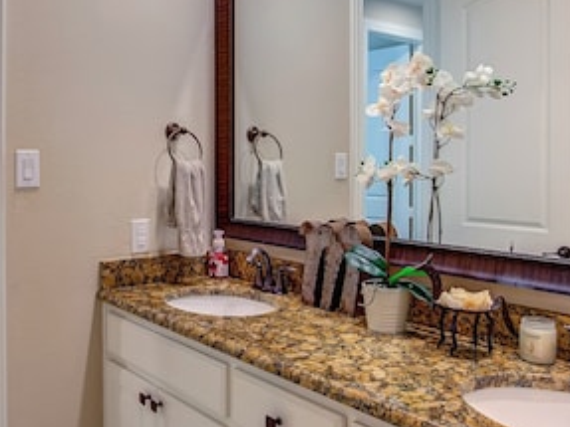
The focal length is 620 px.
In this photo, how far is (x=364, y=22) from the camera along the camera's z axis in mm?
1838

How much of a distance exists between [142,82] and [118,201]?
16.3 inches

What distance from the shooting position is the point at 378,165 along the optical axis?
1.80 meters

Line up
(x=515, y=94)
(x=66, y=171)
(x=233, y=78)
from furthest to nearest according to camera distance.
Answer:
1. (x=233, y=78)
2. (x=66, y=171)
3. (x=515, y=94)

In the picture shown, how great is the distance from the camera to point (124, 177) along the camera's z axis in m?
2.01

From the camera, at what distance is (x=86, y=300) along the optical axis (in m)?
1.95

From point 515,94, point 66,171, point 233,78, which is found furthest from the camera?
point 233,78

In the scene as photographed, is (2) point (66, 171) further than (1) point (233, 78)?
No

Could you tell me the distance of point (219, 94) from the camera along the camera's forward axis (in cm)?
224

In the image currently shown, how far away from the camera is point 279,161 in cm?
212

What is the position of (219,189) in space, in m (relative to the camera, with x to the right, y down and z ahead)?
(-0.25, -0.09, 2.28)

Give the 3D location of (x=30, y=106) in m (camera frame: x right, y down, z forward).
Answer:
(-0.77, -0.32, 1.76)

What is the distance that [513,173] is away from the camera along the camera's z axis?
1564 millimetres

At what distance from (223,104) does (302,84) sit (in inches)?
13.3

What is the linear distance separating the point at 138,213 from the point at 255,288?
18.1 inches

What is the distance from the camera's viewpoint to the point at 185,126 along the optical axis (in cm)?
218

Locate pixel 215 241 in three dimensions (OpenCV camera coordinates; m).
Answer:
(-0.25, 0.10, 2.21)

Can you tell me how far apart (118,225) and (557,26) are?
134cm

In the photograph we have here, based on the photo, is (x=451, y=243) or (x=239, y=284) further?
(x=239, y=284)

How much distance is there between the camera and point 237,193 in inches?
88.6

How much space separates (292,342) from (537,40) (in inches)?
34.4

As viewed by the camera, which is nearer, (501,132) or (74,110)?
(501,132)

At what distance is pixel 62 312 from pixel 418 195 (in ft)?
3.63
